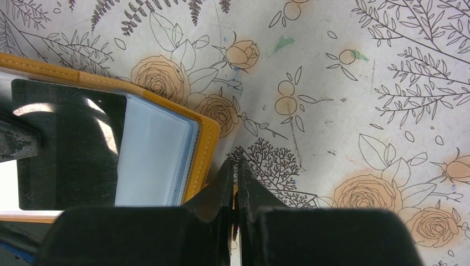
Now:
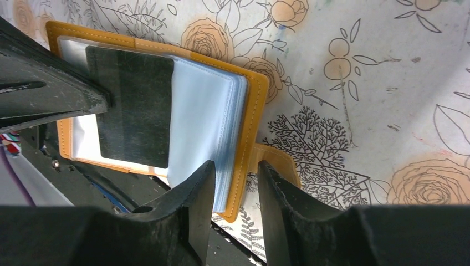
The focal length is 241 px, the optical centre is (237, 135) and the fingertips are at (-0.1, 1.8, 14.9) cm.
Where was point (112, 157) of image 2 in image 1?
[36, 207]
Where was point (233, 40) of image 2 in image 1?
[188, 78]
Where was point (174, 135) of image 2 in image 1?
[123, 176]
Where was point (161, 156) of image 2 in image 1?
[105, 199]
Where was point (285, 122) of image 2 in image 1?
[242, 153]
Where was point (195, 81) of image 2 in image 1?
[149, 120]
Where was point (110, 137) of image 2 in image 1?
[36, 184]
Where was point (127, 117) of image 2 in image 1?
[63, 159]
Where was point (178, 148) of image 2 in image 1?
[127, 189]
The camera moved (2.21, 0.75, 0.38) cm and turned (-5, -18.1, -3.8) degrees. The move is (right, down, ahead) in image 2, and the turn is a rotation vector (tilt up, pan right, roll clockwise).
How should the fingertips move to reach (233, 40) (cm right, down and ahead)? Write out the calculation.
In image 1: (188, 78)
Lens distortion: small
Without the rotation = (188, 78) rotated by (5, 18.1, 3.8) degrees = (269, 55)
Shift in x = 269 − 233 = 36 px
Pixels from centre = 269 − 237 = 32 px
Depth = (focal length × move right − pixels from centre × move ahead) / shift = (241 × 2.21 − 32 × 0.38) / 36 = (532.61 − 12.16) / 36 = 520.45 / 36 = 14.5 cm
Right of the camera = (x − centre x) × depth / focal length = (233 − 237) × 14.5 / 241 = -0.2 cm
Down from the camera = (y − centre y) × depth / focal length = (40 − 135) × 14.5 / 241 = -5.7 cm
From the fingertips = (right, down, depth) − fingertips = (-0.2, -5.7, 14.5) − (-0.1, 1.8, 14.9) = (-0.1, -7.5, -0.4) cm
Would closing now pinch that exact spot? no
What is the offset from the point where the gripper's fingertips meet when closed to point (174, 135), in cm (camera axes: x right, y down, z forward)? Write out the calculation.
In image 1: (123, 176)
Lens distortion: small
Without the rotation = (123, 176) rotated by (5, 18.1, 3.8) degrees = (206, 147)
Shift in x = 206 − 174 = 32 px
Pixels from centre = 206 − 237 = -31 px
Depth = (focal length × move right − pixels from centre × move ahead) / shift = (241 × 2.21 − (-31) × 0.38) / 32 = (532.61 − (-11.78)) / 32 = 544.39 / 32 = 17.0 cm
Right of the camera = (x − centre x) × depth / focal length = (174 − 237) × 17.0 / 241 = -4.4 cm
Down from the camera = (y − centre y) × depth / focal length = (135 − 135) × 17.0 / 241 = 0.0 cm
From the fingertips = (right, down, depth) − fingertips = (-4.4, 0.0, 17.0) − (-0.1, 1.8, 14.9) = (-4.3, -1.8, 2.1) cm
Would closing now pinch that exact spot? no
